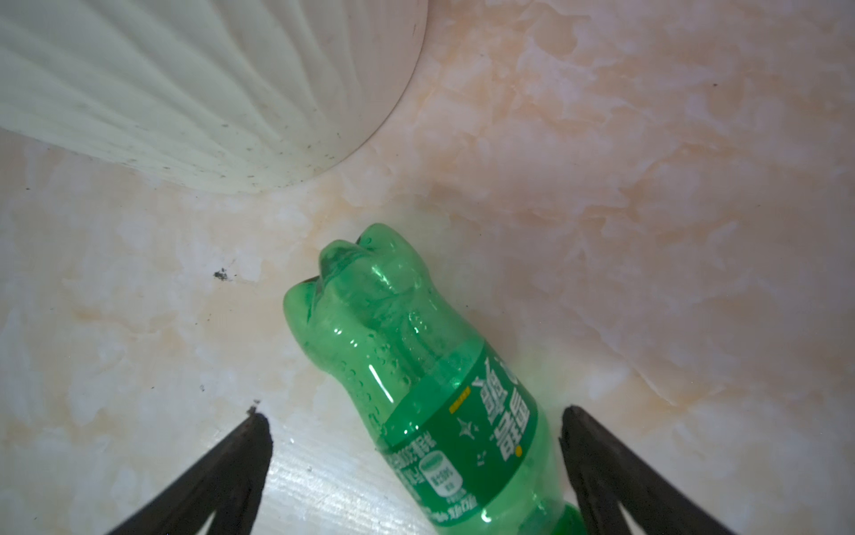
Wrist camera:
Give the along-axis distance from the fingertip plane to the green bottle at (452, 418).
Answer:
about 0.2 inches
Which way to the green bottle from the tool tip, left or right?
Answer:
right
